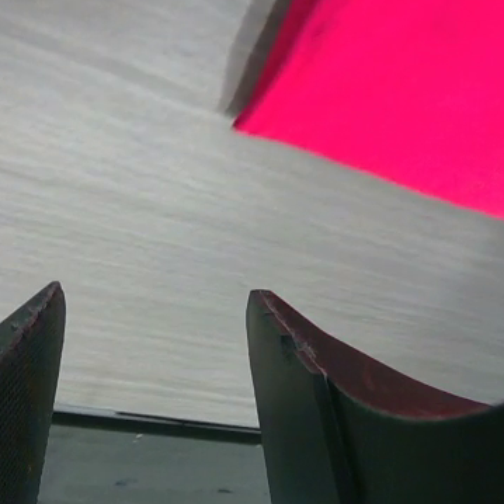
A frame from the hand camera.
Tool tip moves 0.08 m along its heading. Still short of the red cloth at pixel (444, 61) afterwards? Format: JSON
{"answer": true}

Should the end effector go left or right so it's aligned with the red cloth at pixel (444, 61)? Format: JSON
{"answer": "right"}

